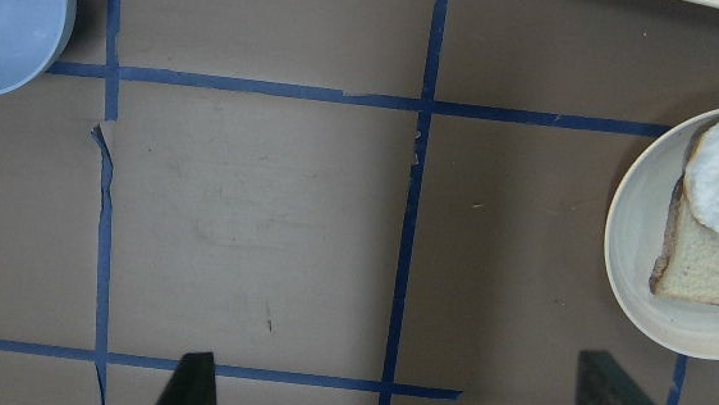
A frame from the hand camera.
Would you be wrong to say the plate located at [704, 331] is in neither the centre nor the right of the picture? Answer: yes
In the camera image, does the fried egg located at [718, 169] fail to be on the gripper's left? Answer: yes
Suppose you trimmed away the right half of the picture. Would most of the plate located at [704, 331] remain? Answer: no
